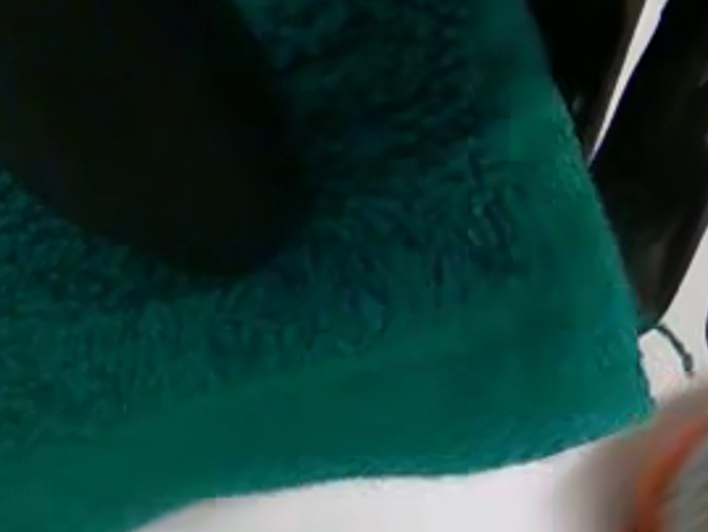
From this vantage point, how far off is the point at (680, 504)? 25.4 centimeters
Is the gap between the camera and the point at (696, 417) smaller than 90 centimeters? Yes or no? yes
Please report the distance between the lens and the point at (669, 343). 35.8 centimeters
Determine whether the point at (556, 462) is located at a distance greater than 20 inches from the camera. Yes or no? no
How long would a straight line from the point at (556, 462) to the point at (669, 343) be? 7.8 centimeters
